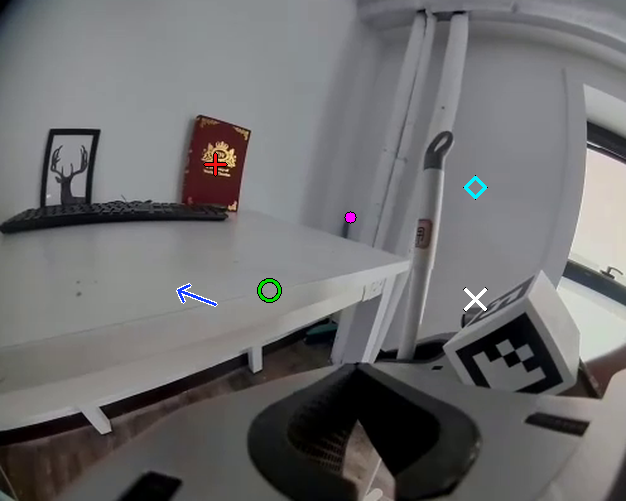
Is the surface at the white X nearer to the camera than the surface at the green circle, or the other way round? The closer one is the surface at the green circle.
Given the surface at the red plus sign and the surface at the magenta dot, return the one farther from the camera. It's the surface at the magenta dot.
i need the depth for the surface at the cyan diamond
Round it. Roughly 0.62 metres.
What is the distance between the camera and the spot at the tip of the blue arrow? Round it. 0.11 metres or so.
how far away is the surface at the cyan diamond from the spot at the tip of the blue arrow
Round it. approx 0.97 metres
